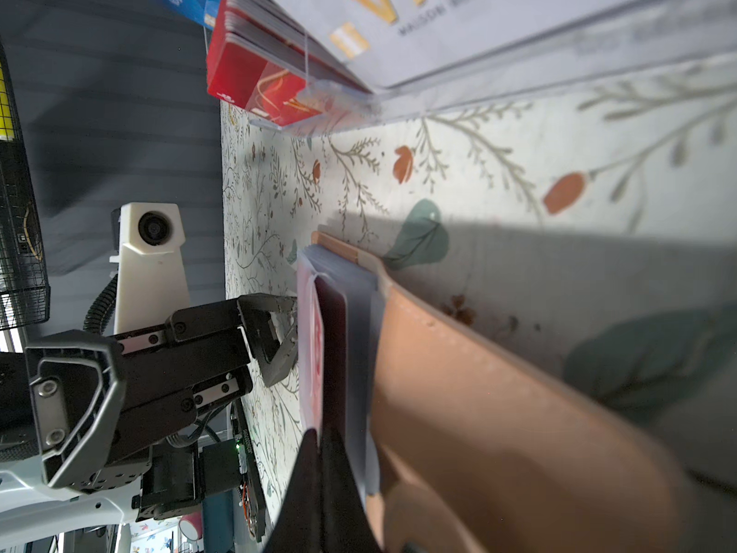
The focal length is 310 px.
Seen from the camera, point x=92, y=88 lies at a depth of forty-five centimetres.
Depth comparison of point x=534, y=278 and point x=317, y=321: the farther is point x=317, y=321.
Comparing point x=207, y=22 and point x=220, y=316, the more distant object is point x=220, y=316.
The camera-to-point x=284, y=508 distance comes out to six centimetres.
